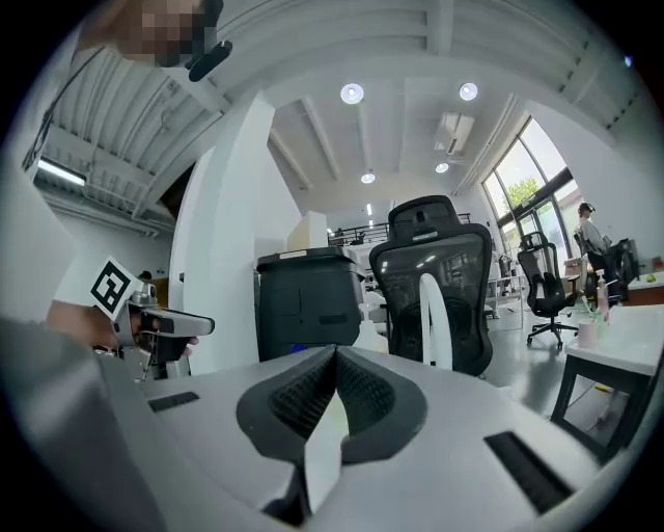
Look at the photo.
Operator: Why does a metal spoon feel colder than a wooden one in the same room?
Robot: Metal conducts heat away from your hand faster than wood does.
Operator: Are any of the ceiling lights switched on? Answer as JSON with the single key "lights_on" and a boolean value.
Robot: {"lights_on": true}
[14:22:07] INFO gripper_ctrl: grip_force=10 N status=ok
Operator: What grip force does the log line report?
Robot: 10 N
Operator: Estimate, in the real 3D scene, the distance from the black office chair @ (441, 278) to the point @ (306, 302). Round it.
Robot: approx. 60 centimeters
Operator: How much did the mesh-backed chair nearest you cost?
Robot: Can't tell from the photo.
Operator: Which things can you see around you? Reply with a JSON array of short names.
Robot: ["office chairs", "black storage bin", "white table", "gripper", "ceiling lights", "large window", "people", "white pillar"]
